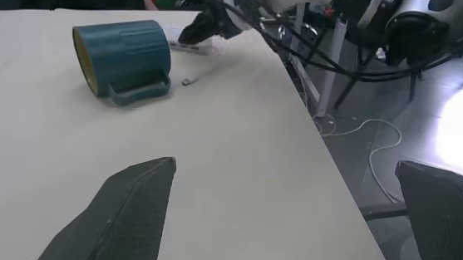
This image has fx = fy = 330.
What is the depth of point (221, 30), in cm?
49.7
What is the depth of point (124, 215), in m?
0.066
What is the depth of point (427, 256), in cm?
8.3
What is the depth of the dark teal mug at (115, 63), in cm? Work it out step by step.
True size ≈ 11.2 cm
Edges: (81, 67), (170, 59)
Size in pixels = √((170 − 81)² + (67 − 59)²) = 89 px
Distance from the camera = focal length × true size ÷ size in pixels = 330 × 11.2 ÷ 89 = 41.5 cm
